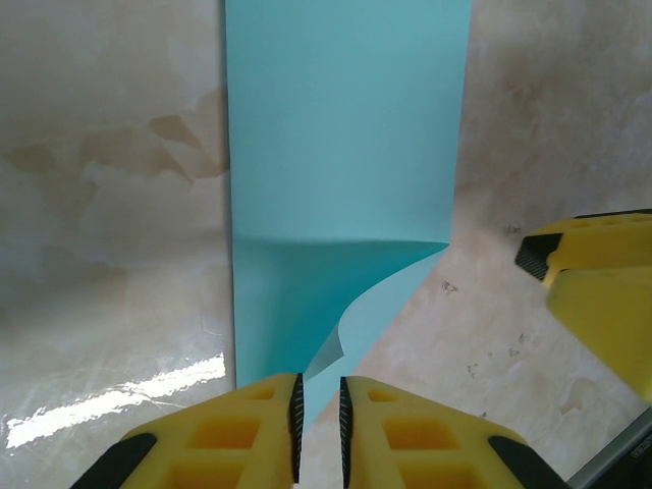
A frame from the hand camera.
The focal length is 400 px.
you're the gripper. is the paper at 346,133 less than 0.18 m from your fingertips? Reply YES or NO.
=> YES
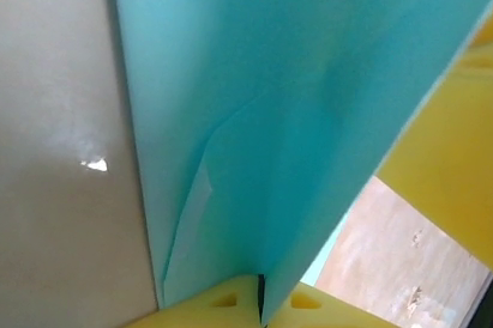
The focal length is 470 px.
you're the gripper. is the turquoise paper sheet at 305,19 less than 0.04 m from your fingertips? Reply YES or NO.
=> NO
